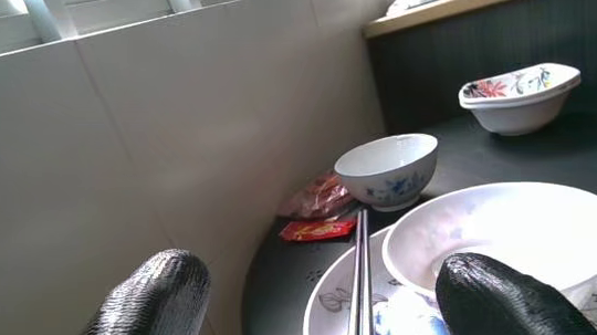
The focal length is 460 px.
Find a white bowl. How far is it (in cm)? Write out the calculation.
Pixel: (377, 176)
Edge pixels: (346, 187), (436, 160)
Apparent span = √((436 - 346)² + (187 - 160)²) = 94 px
True span ≈ 9.4 cm
Depth = focal length · true span / apparent span = 460 · 9.4 / 94 = 46.0 cm
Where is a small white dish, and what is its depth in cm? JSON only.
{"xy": [513, 104], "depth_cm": 52.4}
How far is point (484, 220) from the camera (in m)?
0.338
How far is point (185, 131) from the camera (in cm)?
46.2
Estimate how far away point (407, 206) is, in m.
0.490
